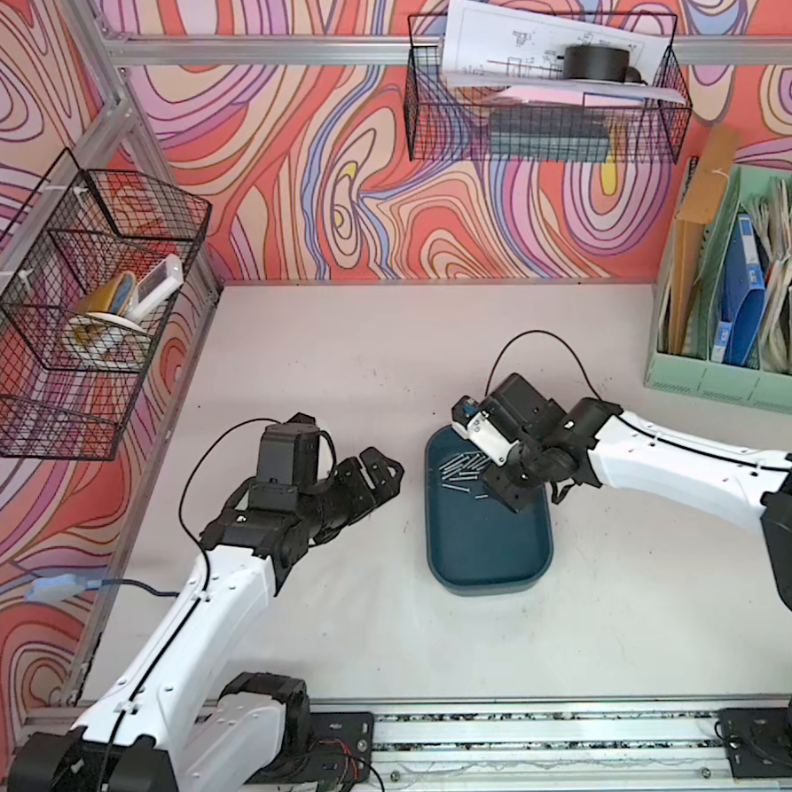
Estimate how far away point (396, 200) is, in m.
1.13
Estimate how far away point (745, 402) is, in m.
1.04
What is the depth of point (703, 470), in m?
0.55
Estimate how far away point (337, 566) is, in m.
0.89
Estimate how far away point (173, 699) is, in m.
0.44
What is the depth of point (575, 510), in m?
0.94
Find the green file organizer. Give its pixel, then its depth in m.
(749, 289), 0.919 m
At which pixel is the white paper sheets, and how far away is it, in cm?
(485, 45), 87.4 cm
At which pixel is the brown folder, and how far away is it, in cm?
(708, 186), 87.9 cm
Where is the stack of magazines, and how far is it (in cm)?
(787, 348), 101.8 cm
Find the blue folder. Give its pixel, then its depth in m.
(733, 339), 0.998 m
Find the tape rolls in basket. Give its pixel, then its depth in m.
(126, 299), 0.770 m
